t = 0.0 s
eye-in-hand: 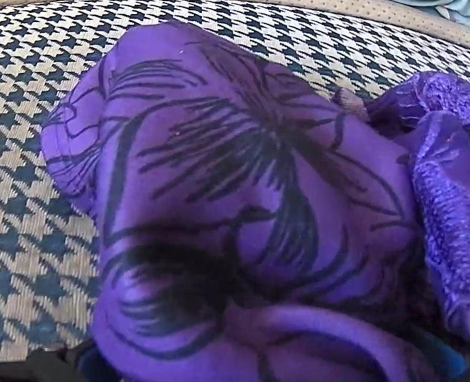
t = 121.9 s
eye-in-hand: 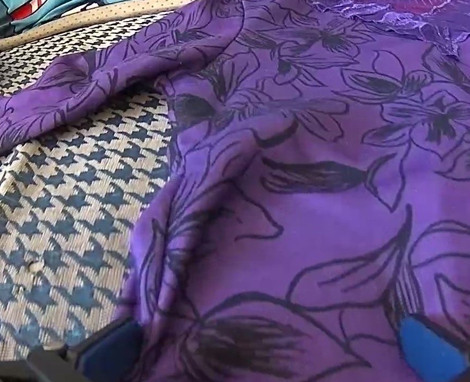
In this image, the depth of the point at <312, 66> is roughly 30.1 centimeters.
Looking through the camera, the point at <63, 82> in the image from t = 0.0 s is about 24.9 centimeters away.
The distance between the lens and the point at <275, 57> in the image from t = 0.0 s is 29.8 centimeters.
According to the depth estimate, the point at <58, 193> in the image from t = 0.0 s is 19.2 centimeters from the camera.
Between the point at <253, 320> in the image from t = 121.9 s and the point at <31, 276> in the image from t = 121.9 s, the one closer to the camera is the point at <253, 320> in the image from t = 121.9 s.
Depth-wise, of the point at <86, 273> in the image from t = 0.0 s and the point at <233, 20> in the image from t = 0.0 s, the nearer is the point at <86, 273> in the image from t = 0.0 s.
